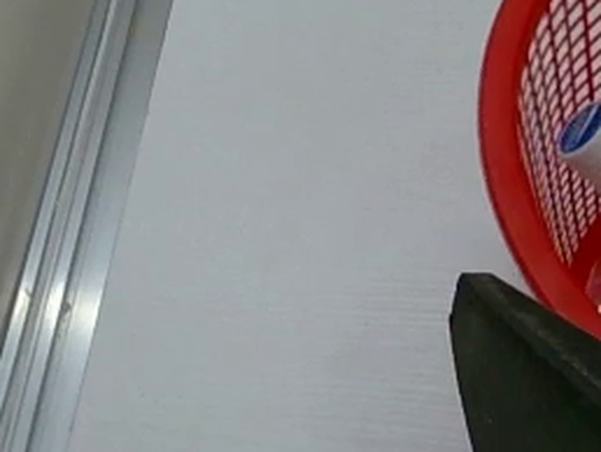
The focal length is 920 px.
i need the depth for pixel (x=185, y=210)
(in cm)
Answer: 56.9cm, roughly.
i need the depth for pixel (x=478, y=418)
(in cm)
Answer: 13.9cm, roughly.
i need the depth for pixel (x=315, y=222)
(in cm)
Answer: 54.8cm, roughly.
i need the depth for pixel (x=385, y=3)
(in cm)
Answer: 60.4cm, roughly.
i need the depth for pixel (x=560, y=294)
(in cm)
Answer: 27.8cm, roughly.
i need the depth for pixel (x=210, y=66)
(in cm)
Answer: 61.2cm, roughly.
